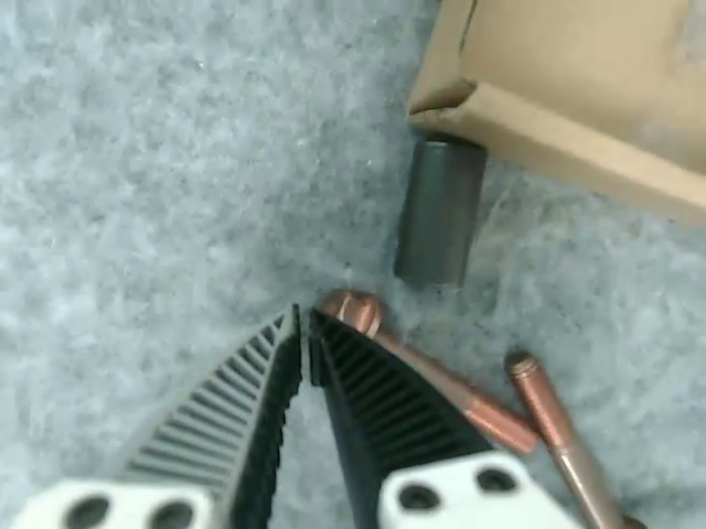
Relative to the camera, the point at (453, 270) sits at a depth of 5 inches.
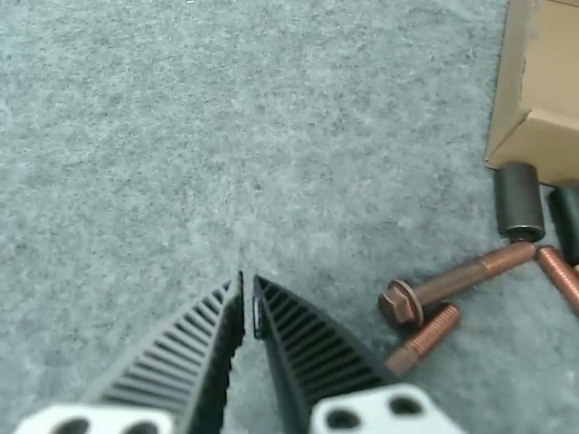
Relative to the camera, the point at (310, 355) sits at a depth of 4 inches.
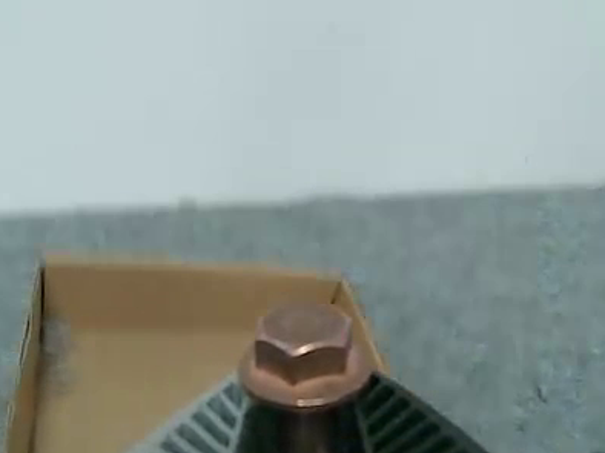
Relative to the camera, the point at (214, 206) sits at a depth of 21 inches.
